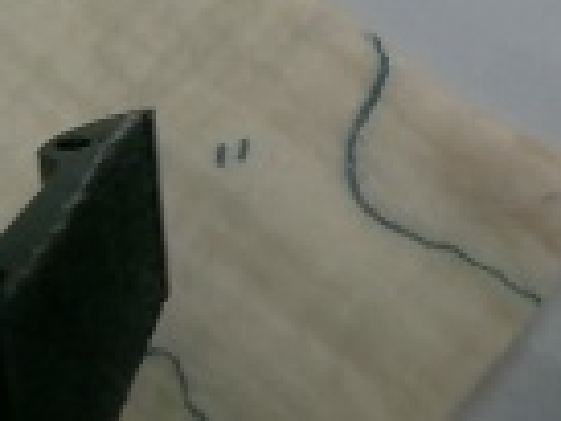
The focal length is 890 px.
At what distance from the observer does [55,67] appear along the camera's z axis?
0.467 feet

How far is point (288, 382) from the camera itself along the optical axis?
0.391 feet

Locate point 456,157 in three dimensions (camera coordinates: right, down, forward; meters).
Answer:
(0.026, -0.008, 0.129)

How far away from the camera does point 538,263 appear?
122mm

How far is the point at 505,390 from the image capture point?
0.380 feet

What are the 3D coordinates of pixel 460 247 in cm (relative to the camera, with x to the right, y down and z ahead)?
(2.5, 0.5, 12.4)

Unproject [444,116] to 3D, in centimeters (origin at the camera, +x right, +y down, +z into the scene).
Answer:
(2.5, -1.4, 13.2)

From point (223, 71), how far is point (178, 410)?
0.052 meters

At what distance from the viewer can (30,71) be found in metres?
0.143

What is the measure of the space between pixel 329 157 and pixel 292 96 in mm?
12

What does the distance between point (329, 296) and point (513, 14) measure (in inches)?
2.16

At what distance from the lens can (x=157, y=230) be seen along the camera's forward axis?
0.099 metres

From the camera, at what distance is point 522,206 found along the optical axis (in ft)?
0.411

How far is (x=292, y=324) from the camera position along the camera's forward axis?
12.2 cm

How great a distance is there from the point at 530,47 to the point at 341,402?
6.2 centimetres

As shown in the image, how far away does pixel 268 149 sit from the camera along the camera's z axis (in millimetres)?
133
